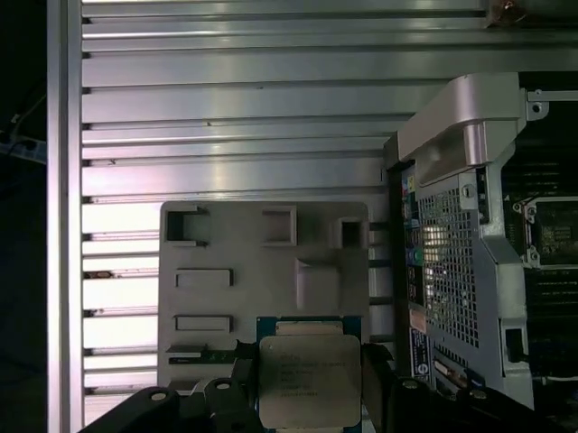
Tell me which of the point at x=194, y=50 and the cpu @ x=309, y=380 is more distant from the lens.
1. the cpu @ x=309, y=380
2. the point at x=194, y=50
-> 2
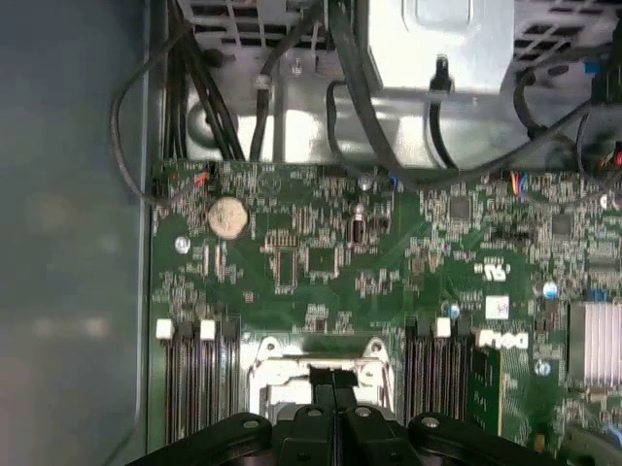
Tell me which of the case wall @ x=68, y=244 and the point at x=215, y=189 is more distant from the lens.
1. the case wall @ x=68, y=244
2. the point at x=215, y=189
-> 2
